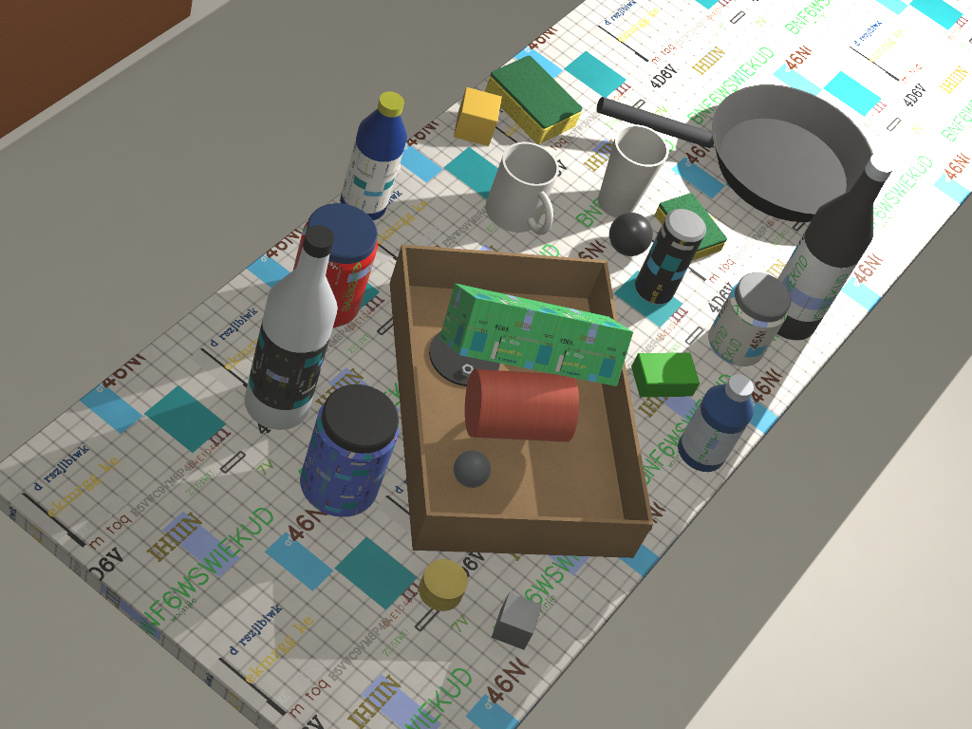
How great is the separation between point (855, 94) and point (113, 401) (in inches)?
48.26

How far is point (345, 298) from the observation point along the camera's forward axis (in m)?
2.121

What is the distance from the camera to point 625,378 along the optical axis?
2134mm

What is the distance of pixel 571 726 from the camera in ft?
8.933

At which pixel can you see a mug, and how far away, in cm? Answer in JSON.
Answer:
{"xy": [521, 405], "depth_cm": 204.2}

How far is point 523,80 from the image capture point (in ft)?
8.035

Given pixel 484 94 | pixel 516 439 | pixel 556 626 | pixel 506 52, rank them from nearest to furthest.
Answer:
pixel 556 626 < pixel 516 439 < pixel 484 94 < pixel 506 52

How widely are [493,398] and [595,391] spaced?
8.36 inches

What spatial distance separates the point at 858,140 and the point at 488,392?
0.804m

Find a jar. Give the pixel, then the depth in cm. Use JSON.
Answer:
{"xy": [750, 319], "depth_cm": 221.5}

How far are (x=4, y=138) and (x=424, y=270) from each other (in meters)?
1.228

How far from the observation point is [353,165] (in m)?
2.224

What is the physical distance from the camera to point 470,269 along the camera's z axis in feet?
7.280

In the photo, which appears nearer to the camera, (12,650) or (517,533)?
(517,533)

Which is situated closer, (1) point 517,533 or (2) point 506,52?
(1) point 517,533

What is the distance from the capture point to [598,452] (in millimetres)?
2152

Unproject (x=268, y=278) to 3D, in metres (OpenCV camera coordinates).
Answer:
(-0.264, -0.104, 2.192)

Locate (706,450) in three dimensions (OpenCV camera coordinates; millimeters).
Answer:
(262, 102, 2142)

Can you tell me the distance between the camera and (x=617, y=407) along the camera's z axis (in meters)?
2.151
